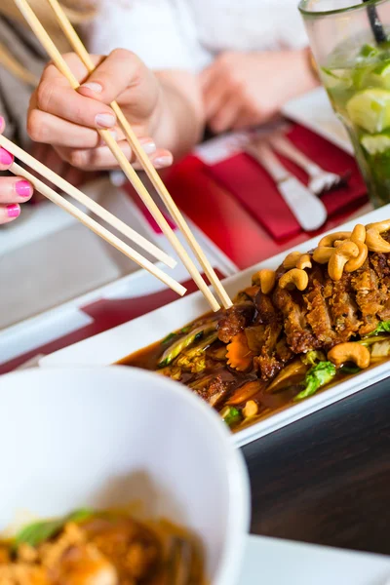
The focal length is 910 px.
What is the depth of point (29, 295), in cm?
87.3
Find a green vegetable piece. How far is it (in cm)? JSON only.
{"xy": [48, 528], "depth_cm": 51.8}
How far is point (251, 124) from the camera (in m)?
1.069
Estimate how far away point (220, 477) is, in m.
0.466
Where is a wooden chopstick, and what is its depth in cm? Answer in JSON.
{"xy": [97, 229], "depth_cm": 64.8}
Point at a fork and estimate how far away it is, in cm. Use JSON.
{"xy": [309, 167], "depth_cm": 88.8}
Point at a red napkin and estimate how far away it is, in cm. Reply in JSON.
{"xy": [269, 195], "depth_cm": 87.7}
